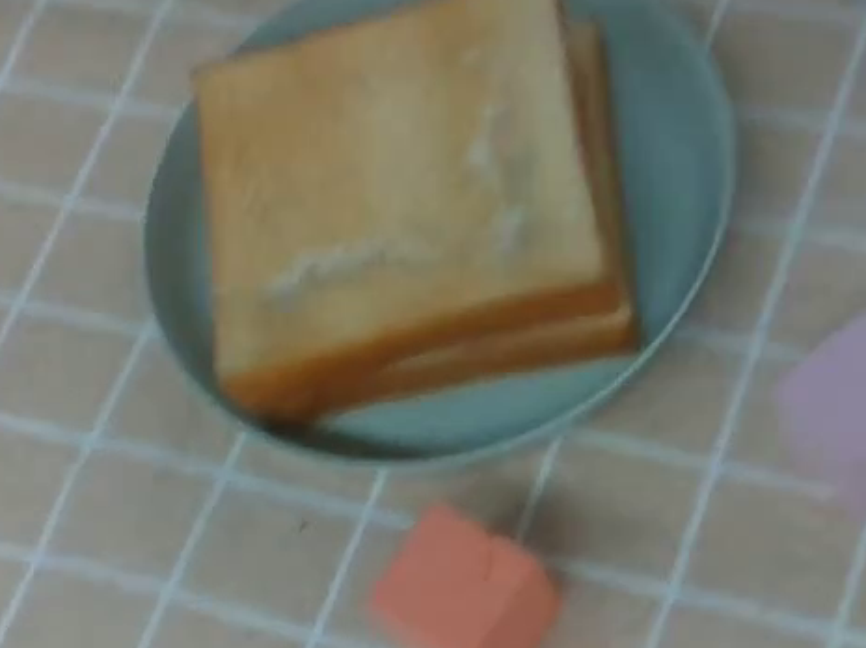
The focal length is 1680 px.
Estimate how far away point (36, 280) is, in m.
0.56
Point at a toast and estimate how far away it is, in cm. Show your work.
Location: (395, 168)
Edge pixels: (211, 255), (582, 137)
Apparent size = sqrt((582 - 211)^2 + (255 - 137)^2) = 389 px
True size ≈ 11.5 cm
Distance = focal length * true size / apparent size = 1680 * 11.5 / 389 = 49.7 cm
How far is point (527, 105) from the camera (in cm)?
49.0
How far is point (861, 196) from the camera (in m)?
0.51
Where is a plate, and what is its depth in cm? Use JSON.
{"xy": [444, 429], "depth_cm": 50.6}
